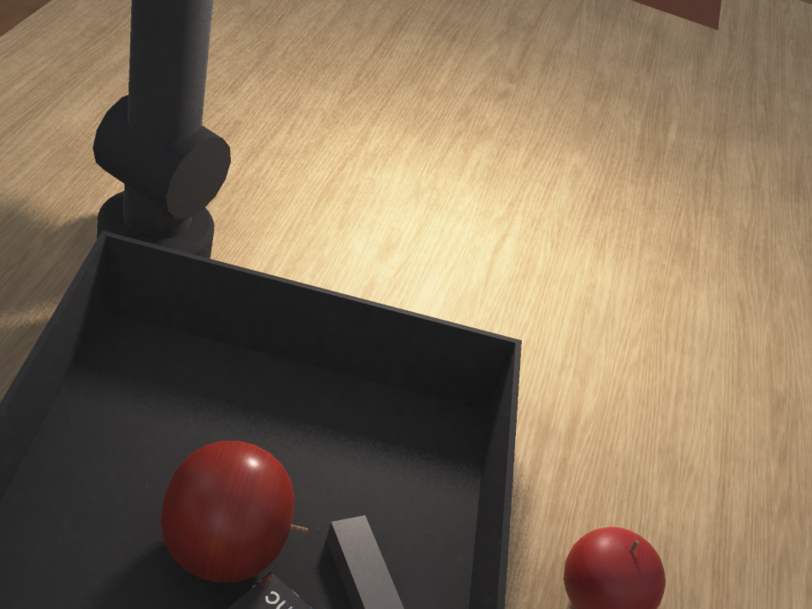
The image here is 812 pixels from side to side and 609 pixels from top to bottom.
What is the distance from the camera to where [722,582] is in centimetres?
71.2

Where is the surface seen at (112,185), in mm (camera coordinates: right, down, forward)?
(-246, -99, 874)

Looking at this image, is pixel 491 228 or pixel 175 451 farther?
pixel 491 228

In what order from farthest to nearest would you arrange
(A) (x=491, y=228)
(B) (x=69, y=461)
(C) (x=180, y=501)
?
1. (A) (x=491, y=228)
2. (B) (x=69, y=461)
3. (C) (x=180, y=501)

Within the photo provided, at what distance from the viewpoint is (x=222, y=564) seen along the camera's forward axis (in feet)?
1.90

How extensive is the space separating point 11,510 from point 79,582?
2.57 inches

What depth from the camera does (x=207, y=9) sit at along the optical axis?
0.67 meters

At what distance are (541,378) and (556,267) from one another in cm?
14.6

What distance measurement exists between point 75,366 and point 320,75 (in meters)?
0.48

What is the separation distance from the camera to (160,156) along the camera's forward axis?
72.7 cm

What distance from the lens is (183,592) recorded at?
2.004ft

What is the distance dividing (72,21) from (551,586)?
28.93 inches

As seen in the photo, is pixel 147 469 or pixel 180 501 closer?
pixel 180 501

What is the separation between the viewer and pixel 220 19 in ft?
3.67

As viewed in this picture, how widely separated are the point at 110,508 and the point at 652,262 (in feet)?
1.81

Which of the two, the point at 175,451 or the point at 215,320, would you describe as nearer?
the point at 175,451

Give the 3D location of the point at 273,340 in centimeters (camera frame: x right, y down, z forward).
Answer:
(-9.6, 2.6, 75.8)

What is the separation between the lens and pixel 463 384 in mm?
762

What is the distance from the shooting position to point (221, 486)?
0.58 m

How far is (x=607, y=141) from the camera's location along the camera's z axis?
1.12 m

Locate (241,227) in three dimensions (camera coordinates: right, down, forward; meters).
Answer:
(-0.137, -0.065, 0.872)

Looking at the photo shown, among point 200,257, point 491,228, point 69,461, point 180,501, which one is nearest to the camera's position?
point 180,501

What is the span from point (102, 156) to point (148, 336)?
0.13 meters
